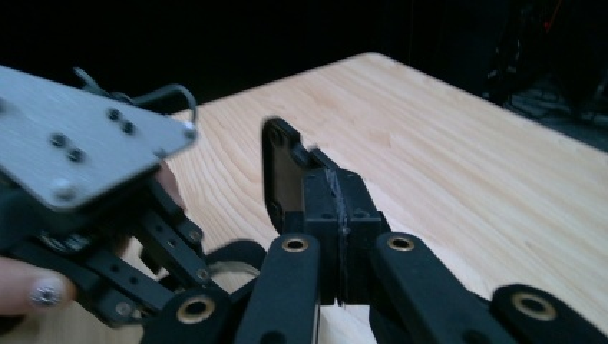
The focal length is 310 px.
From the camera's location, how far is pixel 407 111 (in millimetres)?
450

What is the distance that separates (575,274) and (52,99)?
352 millimetres

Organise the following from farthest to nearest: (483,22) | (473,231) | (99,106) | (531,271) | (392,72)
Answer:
(483,22), (392,72), (473,231), (531,271), (99,106)

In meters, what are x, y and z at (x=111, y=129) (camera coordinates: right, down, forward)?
(-0.069, -0.015, 0.111)

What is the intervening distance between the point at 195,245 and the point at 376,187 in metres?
0.219

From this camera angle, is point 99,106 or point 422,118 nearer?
point 99,106

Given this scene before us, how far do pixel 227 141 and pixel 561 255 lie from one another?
37.6cm

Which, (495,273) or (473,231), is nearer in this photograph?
(495,273)

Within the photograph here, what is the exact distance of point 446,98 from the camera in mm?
471

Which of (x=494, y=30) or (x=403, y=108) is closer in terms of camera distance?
(x=403, y=108)

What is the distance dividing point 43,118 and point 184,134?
44 millimetres

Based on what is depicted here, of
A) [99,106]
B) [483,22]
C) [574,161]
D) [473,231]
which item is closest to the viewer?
[99,106]

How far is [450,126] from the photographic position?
1.359 ft

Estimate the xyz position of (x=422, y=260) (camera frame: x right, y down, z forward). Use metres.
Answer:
(0.025, 0.018, 0.064)

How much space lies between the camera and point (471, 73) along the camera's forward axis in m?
1.401

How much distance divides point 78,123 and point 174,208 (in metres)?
0.069

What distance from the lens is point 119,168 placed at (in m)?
0.110

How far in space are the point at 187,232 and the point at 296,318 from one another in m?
0.132

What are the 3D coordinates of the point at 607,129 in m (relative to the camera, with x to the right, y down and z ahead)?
(1.407, -0.194, 1.437)

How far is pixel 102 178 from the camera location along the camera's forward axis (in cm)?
10.7

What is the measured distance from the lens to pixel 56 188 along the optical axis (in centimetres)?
9.9

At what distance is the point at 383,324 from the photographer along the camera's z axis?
68 millimetres

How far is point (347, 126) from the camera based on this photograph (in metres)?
0.430
